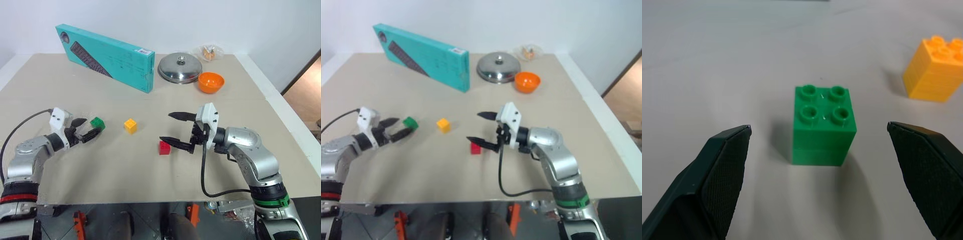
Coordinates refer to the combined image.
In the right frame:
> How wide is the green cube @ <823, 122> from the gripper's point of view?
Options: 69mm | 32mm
32mm
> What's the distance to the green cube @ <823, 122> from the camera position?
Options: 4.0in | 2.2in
4.0in
